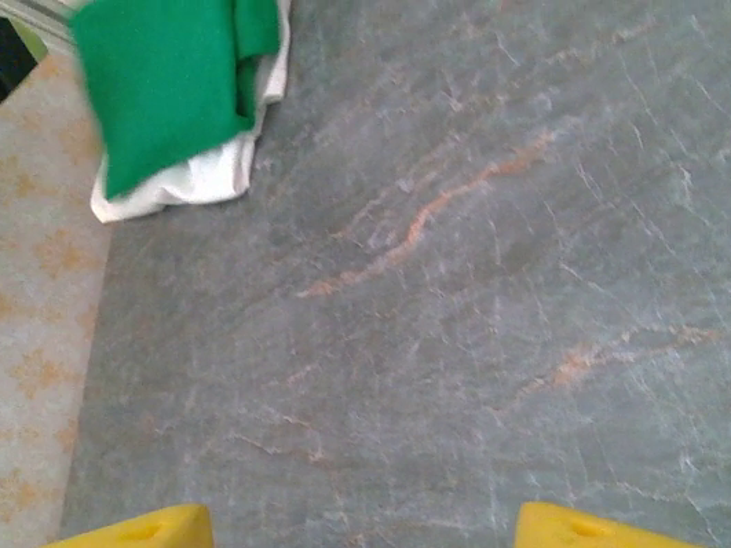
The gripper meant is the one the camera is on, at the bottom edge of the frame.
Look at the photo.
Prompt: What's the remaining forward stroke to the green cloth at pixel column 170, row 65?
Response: approximately 16.0in

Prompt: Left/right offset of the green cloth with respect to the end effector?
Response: left 6.0in

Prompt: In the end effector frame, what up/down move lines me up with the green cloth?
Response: up 2.9in

